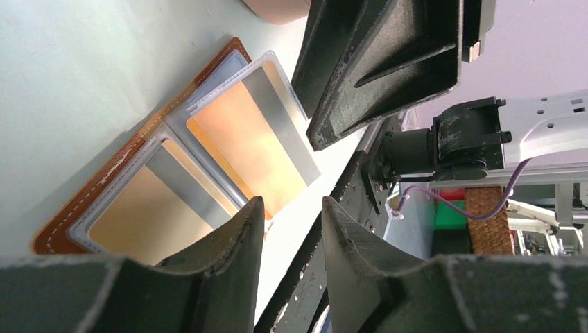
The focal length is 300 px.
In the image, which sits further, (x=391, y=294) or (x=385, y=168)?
(x=385, y=168)

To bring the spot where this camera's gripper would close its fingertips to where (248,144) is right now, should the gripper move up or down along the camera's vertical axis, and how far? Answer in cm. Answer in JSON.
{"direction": "up", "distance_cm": 3.0}

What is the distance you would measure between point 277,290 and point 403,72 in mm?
162

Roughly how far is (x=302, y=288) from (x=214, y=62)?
175mm

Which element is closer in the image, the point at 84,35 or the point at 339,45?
the point at 84,35

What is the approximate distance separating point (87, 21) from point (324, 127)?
11.0cm

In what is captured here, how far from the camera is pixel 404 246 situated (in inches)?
19.46

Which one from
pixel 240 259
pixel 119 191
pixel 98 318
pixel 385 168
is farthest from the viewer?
pixel 385 168

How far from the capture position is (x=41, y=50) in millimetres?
107

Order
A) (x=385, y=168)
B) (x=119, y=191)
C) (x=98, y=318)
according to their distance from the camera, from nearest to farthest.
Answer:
(x=98, y=318) → (x=119, y=191) → (x=385, y=168)

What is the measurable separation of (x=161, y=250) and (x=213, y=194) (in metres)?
0.04

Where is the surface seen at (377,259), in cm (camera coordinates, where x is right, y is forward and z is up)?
(2.0, 7.3, -2.2)

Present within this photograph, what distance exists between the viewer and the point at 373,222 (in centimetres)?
37.1

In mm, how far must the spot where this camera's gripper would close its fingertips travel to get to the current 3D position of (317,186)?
124

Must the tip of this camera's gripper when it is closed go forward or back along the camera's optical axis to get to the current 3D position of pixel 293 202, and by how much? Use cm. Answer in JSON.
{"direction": "forward", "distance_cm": 8.8}

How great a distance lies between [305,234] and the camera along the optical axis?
24.8 centimetres

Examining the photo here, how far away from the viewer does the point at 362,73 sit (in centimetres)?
13.7

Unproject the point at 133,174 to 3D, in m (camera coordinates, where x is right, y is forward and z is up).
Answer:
(-0.067, 0.123, -0.003)

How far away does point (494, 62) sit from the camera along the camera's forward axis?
58.5 cm

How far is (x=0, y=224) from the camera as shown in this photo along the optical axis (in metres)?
0.09

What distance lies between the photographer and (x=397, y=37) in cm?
13.5

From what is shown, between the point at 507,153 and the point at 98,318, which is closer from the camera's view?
the point at 98,318

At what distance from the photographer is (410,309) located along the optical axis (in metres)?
0.04

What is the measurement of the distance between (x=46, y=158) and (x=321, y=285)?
215mm

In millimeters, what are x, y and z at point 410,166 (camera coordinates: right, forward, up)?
(155, 399, 1)

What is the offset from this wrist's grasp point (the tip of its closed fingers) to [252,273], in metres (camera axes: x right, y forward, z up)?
(-0.014, -0.046, -0.019)

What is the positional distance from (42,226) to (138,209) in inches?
1.20
